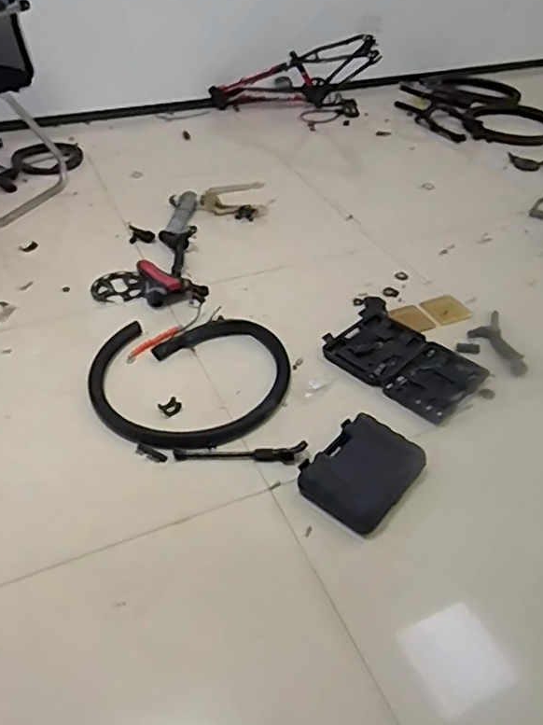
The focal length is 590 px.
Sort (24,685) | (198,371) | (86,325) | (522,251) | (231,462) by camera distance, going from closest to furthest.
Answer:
(24,685) < (231,462) < (198,371) < (86,325) < (522,251)

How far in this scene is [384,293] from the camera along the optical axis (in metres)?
1.799

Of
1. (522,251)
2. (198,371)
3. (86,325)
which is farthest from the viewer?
(522,251)

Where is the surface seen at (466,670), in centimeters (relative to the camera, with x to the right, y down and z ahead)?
(36.2, 57.0, 110.1)

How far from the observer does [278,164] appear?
264.3 cm

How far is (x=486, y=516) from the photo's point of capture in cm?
118.6

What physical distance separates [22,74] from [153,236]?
2.261ft

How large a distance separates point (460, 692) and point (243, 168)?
209.3 cm

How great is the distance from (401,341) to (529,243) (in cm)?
77.4

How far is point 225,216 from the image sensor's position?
2.118 meters

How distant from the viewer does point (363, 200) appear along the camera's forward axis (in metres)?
2.303

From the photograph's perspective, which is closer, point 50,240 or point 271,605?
point 271,605

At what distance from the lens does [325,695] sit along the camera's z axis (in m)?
1.089

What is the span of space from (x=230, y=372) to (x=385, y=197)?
1.176 meters

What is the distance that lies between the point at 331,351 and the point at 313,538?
553mm

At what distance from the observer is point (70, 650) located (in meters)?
1.016

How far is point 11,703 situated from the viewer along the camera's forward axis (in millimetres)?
953

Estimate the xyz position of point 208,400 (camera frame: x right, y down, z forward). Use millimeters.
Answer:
(-154, 93, 1445)

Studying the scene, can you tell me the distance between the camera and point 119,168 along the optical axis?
2.484m

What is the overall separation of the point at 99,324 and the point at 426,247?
1097mm

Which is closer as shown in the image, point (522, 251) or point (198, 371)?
point (198, 371)

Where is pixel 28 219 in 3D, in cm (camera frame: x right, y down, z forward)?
(-87.9, -51.6, 213.8)

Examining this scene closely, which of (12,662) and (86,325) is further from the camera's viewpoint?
(86,325)
